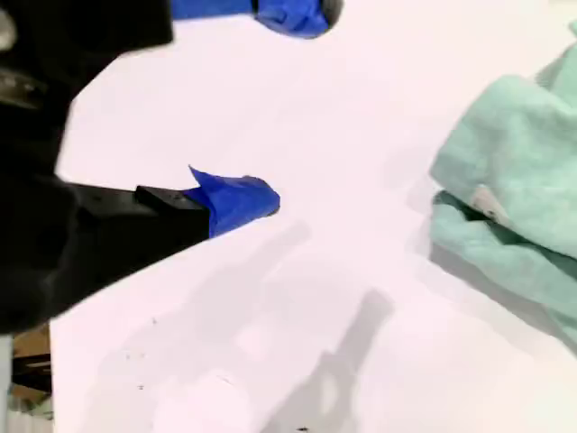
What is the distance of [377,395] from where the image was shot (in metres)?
0.144

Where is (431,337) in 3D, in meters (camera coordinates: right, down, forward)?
(0.045, 0.052, 0.145)

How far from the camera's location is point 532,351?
12.6cm

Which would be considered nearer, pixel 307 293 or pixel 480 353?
pixel 480 353

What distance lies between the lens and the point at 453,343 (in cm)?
14.0

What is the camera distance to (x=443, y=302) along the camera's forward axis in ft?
0.491

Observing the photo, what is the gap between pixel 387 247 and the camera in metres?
0.177

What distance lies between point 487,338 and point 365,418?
0.175 ft

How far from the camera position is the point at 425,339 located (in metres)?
0.146

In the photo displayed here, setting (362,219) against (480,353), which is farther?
(362,219)

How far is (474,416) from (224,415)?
106 mm

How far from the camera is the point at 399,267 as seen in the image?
0.168 metres

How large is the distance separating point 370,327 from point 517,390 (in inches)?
2.16

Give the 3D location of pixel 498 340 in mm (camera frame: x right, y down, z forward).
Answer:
(63, 49, 133)

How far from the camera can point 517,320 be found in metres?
0.133

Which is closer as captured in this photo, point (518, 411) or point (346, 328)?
point (518, 411)

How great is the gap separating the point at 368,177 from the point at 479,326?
0.099 metres

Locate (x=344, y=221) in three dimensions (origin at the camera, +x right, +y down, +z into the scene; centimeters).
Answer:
(1.9, 0.7, 20.1)

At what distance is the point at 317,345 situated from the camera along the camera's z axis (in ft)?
0.553

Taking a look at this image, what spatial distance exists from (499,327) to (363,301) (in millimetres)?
53

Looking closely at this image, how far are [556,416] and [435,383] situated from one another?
35 mm
